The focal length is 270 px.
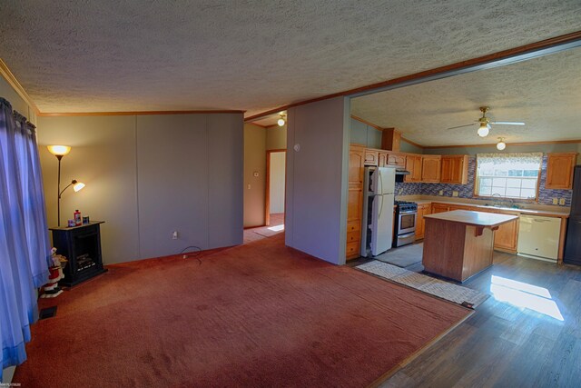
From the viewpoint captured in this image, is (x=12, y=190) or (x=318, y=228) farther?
(x=318, y=228)

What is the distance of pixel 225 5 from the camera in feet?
5.56

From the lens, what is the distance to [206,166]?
5051 millimetres

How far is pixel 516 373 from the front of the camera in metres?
2.11

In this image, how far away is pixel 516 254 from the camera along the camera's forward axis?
529 centimetres

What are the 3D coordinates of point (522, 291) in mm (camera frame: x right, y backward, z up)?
(3111, -3617, -1303)

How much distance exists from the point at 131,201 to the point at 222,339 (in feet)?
10.3

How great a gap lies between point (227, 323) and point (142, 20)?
2649mm

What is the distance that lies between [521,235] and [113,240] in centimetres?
744

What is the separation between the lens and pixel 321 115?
4520mm

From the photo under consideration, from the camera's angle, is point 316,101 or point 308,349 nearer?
point 308,349

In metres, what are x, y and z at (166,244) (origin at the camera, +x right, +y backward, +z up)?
(-2.22, -4.83, -0.91)

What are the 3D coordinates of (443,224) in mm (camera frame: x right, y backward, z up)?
(2284, -4027, -461)

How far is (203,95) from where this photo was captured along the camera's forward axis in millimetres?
3830

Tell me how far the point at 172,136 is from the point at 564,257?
7330 mm

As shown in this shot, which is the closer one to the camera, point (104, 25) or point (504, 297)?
point (104, 25)

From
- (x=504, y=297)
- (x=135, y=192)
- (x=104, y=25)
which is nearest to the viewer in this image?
(x=104, y=25)

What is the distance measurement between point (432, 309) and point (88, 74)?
4.41m

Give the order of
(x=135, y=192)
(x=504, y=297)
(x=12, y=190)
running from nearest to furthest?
(x=12, y=190)
(x=504, y=297)
(x=135, y=192)

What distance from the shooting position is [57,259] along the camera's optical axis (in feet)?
10.9

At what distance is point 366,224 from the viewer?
485 centimetres

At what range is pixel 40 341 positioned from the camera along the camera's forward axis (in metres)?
2.39

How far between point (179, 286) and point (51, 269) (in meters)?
1.47
